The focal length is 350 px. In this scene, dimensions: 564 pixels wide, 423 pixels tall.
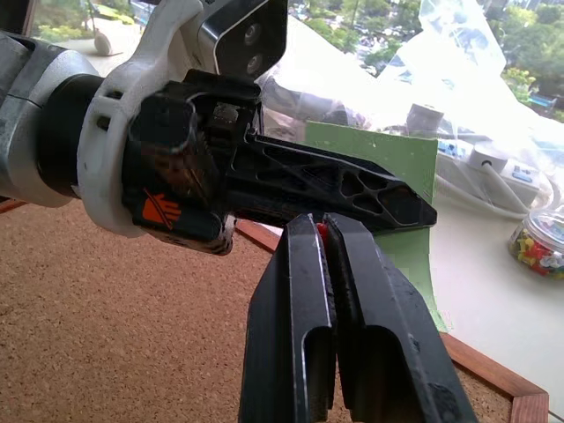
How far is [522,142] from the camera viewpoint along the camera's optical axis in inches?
15.68

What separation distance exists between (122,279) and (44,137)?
5.72 inches

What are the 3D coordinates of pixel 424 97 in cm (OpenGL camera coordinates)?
(19.5, 15.3, -45.9)

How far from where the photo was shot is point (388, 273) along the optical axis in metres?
0.068

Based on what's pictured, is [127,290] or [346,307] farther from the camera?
[127,290]

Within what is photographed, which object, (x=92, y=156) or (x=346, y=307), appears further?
(x=92, y=156)

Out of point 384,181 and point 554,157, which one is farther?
point 554,157

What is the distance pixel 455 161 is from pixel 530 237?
124mm

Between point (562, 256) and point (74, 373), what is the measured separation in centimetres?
38.8

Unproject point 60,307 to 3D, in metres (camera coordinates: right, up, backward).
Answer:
(-0.135, -0.059, -0.211)

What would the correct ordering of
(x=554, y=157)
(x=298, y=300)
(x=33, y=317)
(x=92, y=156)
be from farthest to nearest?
1. (x=554, y=157)
2. (x=33, y=317)
3. (x=92, y=156)
4. (x=298, y=300)

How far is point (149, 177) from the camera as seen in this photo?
0.363ft

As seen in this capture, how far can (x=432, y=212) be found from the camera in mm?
125

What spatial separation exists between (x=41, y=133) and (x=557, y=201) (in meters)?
0.464

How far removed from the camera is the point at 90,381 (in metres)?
0.179

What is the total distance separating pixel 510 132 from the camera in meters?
0.404

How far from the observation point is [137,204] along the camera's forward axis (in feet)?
0.373

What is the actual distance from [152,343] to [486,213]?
0.379 metres

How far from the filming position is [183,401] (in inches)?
7.03

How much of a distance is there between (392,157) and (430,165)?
0.68 inches

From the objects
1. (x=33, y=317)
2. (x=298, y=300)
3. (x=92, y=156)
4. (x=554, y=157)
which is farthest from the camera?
(x=554, y=157)

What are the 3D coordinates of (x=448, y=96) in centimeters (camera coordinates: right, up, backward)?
(22.0, 15.0, -44.5)

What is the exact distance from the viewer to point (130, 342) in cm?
20.0
